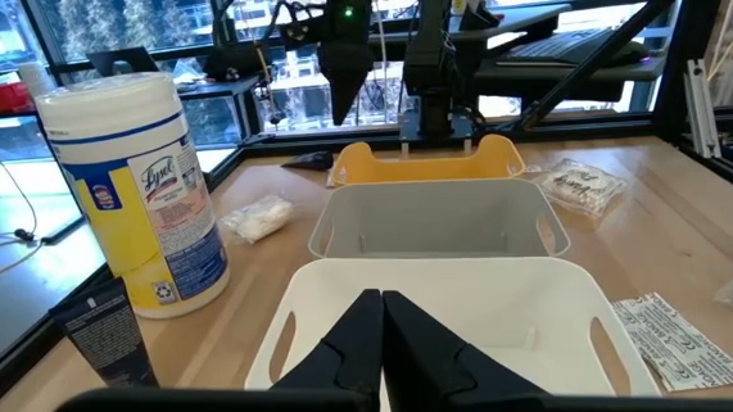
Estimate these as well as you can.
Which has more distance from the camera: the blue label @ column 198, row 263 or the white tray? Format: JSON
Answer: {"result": "blue label"}
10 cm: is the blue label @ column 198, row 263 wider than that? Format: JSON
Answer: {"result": false}
